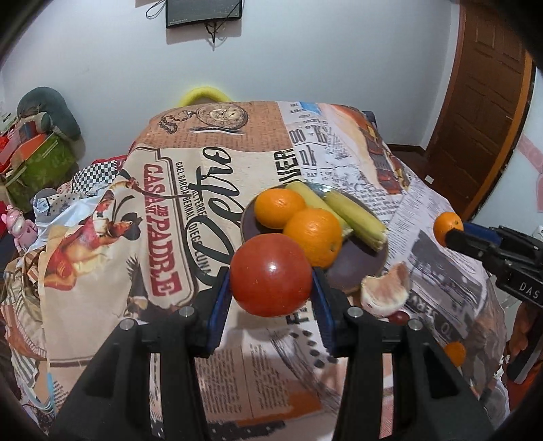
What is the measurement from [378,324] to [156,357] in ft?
0.56

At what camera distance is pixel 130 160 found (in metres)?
0.30

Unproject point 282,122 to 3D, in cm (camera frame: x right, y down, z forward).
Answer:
(2.5, -23.9, 47.9)

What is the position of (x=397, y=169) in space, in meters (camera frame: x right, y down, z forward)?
(0.286, -0.113, 0.408)

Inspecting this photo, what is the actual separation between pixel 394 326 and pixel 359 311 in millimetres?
18

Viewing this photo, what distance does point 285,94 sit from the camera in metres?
1.15

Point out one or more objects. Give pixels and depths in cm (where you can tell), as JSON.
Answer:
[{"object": "red tomato", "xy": [272, 275], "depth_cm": 9.6}, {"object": "dark plate", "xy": [356, 268], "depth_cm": 23.0}, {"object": "dark grape", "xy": [399, 315], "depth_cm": 18.2}, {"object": "loose mandarin", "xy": [455, 353]}]

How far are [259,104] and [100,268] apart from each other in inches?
21.30

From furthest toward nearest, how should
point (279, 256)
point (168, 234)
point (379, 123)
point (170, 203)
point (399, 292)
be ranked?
1. point (379, 123)
2. point (170, 203)
3. point (168, 234)
4. point (399, 292)
5. point (279, 256)

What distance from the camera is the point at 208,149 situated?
0.38 metres

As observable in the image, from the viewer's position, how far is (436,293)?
8.23 inches

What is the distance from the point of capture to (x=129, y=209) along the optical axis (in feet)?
0.85

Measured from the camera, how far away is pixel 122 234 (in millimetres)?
225

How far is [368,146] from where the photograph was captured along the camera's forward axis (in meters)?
0.43

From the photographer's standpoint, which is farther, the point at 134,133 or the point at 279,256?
the point at 134,133

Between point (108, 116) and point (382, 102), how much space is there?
1953 mm

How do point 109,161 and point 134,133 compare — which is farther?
point 134,133

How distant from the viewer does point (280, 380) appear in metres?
0.15
